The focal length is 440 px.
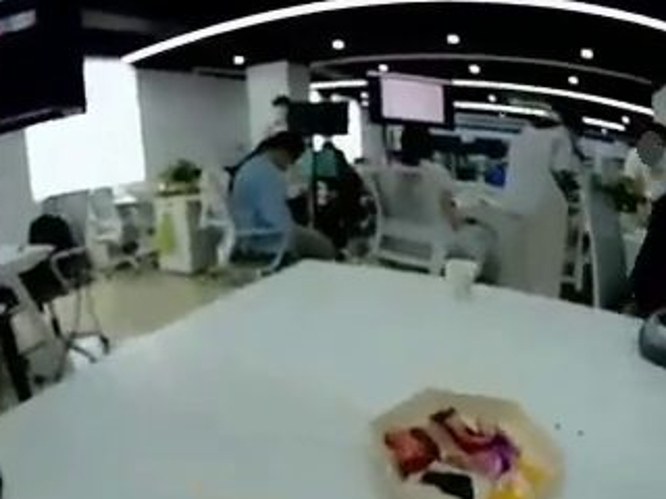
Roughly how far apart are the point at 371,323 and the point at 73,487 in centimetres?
45.6

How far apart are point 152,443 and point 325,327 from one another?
31.1 centimetres

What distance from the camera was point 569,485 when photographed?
340 mm

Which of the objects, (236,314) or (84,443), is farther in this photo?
(236,314)

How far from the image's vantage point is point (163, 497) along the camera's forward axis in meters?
0.273

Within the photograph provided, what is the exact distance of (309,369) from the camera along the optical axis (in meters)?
0.485

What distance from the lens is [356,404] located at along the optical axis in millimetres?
432

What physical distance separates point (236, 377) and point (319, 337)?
0.476 ft

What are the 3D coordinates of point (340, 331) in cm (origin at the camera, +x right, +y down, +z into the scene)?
(1.0, 11.2, 59.3)

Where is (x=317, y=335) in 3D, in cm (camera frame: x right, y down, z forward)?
(-2.0, 11.3, 56.9)

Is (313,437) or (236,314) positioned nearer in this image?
(313,437)

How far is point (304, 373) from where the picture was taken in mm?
476

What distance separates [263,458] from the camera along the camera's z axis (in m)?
0.336

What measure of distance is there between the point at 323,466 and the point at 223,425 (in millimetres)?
103

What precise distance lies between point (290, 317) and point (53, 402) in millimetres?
342

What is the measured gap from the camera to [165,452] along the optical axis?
32.2 cm

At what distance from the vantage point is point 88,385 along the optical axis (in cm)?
39.4

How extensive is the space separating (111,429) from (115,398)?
0.165 feet

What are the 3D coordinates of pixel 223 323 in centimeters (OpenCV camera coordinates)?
(-14.6, 9.7, 57.0)

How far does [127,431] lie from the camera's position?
338 millimetres
